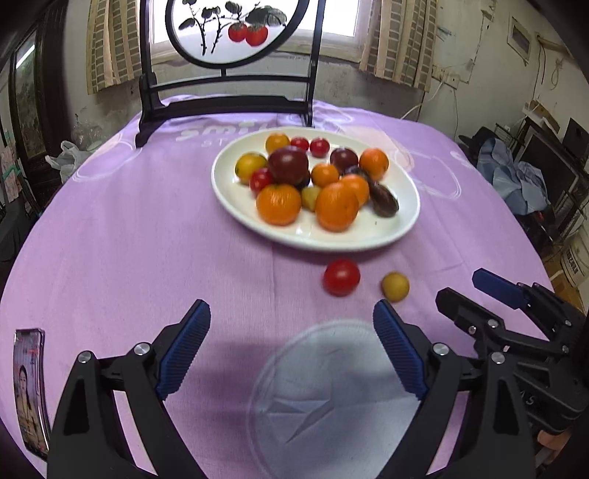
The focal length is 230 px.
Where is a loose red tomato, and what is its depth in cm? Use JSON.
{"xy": [341, 276], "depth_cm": 17.5}
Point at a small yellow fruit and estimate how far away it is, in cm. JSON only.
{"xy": [395, 286], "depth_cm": 17.9}
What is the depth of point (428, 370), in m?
0.061
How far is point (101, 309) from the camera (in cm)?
15.0
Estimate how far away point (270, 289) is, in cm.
18.8
